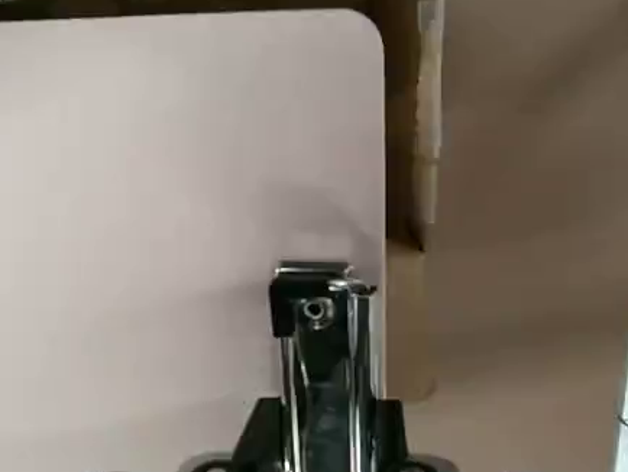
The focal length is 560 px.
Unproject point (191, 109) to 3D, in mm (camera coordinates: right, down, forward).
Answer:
(-34, -35, 160)

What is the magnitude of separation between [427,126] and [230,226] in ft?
0.856

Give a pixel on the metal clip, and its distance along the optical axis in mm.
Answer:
[319, 314], 153 mm

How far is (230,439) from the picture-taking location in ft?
0.591

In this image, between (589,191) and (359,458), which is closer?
(359,458)

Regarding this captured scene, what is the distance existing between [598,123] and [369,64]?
0.569 meters

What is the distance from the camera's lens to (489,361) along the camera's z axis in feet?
2.527

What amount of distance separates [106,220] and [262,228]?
0.046m

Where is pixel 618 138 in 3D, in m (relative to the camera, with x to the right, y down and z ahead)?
(0.358, -0.115, 0.632)

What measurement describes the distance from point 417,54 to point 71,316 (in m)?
0.283

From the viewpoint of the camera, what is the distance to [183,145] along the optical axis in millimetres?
163

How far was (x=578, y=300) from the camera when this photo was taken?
74.0 centimetres

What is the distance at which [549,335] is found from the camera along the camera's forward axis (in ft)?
2.503

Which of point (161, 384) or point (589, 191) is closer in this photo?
point (161, 384)

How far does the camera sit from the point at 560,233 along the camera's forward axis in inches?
26.98

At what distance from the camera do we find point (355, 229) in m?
0.160

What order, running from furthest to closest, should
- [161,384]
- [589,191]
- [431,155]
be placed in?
[589,191], [431,155], [161,384]

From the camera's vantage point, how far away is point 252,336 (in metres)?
0.171
